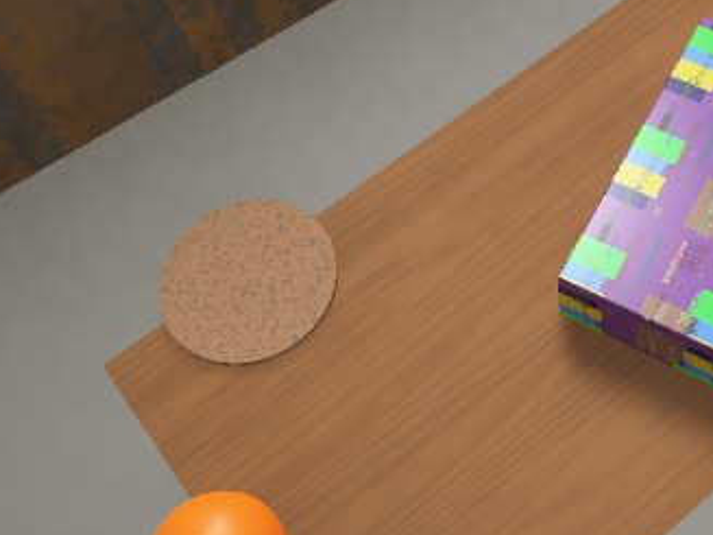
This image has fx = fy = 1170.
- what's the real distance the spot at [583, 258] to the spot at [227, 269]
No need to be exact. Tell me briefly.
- They're about 8 inches apart.
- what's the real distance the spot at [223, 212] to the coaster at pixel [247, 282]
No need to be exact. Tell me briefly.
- They're about 2 inches apart.
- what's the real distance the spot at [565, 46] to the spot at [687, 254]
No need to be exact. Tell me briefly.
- They're about 8 inches apart.
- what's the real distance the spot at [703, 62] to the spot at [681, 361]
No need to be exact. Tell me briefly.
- They're about 7 inches apart.
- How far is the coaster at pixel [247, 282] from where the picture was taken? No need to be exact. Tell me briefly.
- 28 inches or so.
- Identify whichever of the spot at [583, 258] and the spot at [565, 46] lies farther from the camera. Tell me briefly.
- That's the spot at [565, 46].
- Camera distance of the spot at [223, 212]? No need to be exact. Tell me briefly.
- 28 inches from the camera.
